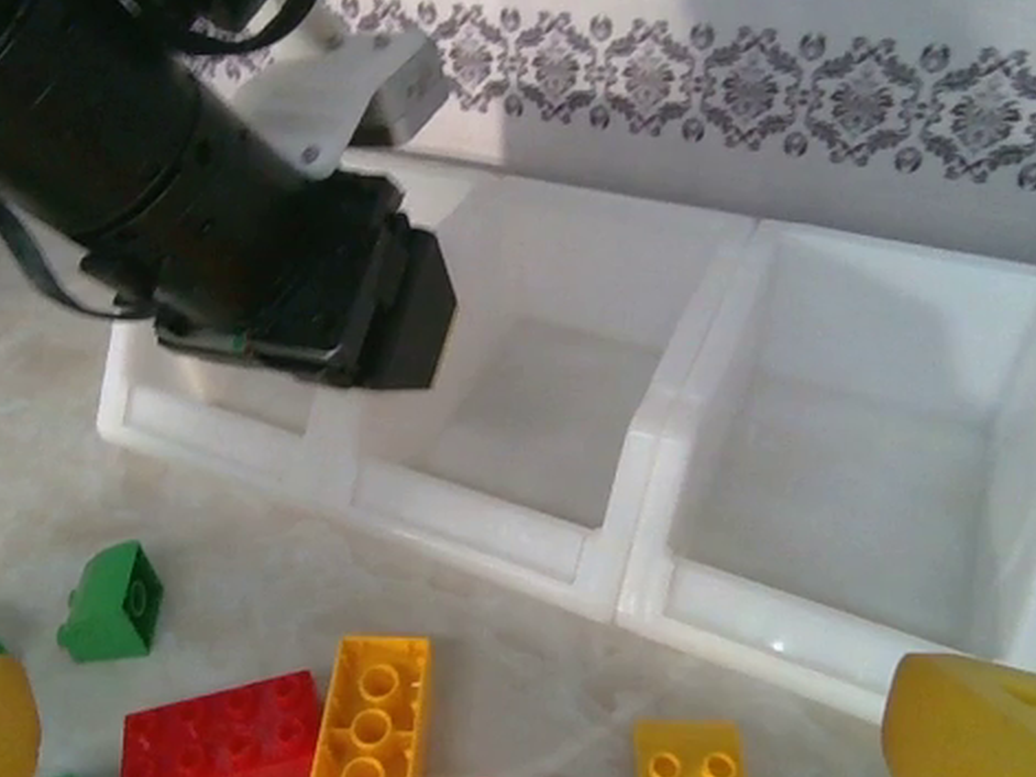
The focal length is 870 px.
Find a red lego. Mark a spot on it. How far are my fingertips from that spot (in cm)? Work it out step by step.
Where the fingertips would meet: pixel (463, 699), depth ≈ 9.3 cm
Red lego: pixel (234, 747), depth ≈ 27.6 cm
Ahead = object depth - fingertip depth = 27.6 - 9.3 = 18.3 cm
Right of the fingertips ≈ -7.2 cm
Down from the fingertips ≈ 8.5 cm
Total distance = √(ahead² + right² + down²) = √(18.3² + (-7.2)² + 8.5²) = 21.4 cm
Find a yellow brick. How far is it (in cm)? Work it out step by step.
Position in the image: (366, 775)
Opposite edges: (322, 726), (426, 744)
Apparent size = √((426 - 322)² + (744 - 726)²) = 106 px
Actual size ≈ 3.4 cm
Distance from the camera = focal length × actual size / apparent size = 870 × 3.4 / 106 = 27.9 cm
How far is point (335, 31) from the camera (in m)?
0.300
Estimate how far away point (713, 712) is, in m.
0.291
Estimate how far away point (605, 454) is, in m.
0.380
